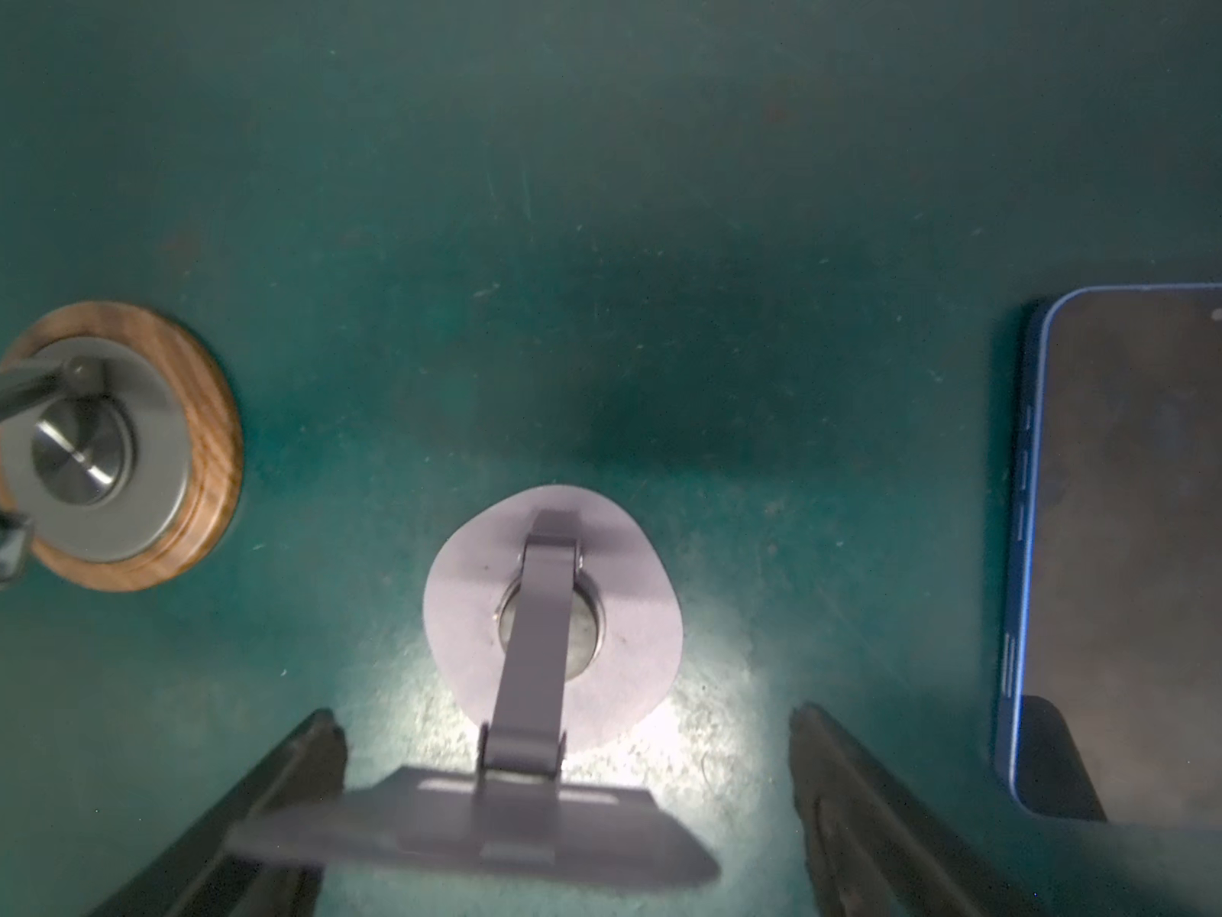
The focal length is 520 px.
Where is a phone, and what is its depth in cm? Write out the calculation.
Pixel: (1136, 724)
Endpoints: (1134, 287), (1134, 822)
Apparent size = 822 − 287 = 535 px
Real size ≈ 15.2 cm
Depth = focal length × real size ÷ apparent size = 520 × 15.2 ÷ 535 = 14.8 cm
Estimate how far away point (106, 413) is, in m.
0.170
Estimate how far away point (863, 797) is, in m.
0.072
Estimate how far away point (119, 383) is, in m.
0.170
